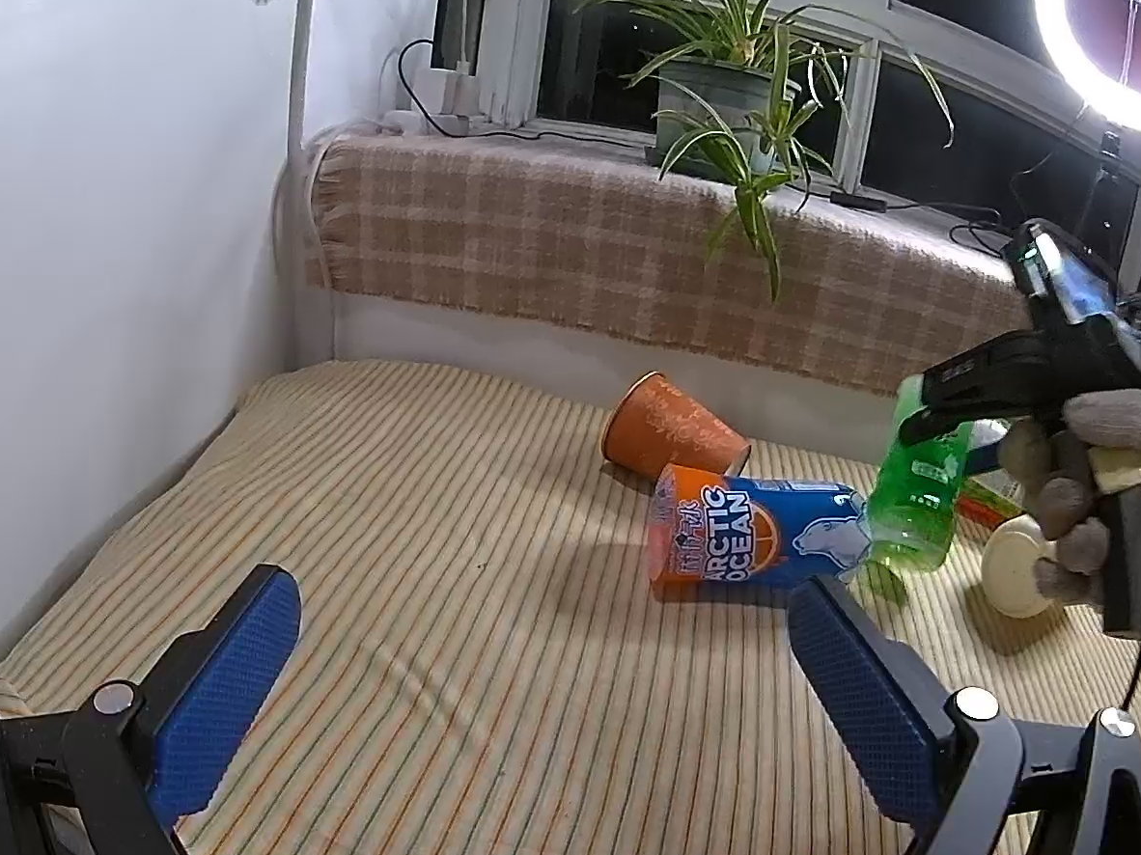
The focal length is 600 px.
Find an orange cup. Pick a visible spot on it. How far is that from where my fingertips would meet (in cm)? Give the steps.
Where the fingertips would meet: pixel (536, 563), depth ≈ 13.1 cm
Orange cup: pixel (673, 429), depth ≈ 37.1 cm
Ahead = object depth - fingertip depth = 37.1 - 13.1 = 24.0 cm
Right of the fingertips ≈ 8.6 cm
Down from the fingertips ≈ -2.1 cm
Straight-line distance = √(ahead² + right² + down²) = √(24.0² + 8.6² + (-2.1)²) = 25.6 cm
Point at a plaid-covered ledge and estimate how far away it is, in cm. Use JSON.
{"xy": [586, 241], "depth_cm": 44.9}
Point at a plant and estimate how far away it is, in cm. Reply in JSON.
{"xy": [731, 87], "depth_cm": 46.9}
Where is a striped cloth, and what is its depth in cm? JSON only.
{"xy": [441, 666], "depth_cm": 25.2}
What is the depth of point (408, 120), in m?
0.573
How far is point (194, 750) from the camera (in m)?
0.065
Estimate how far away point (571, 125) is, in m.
1.103
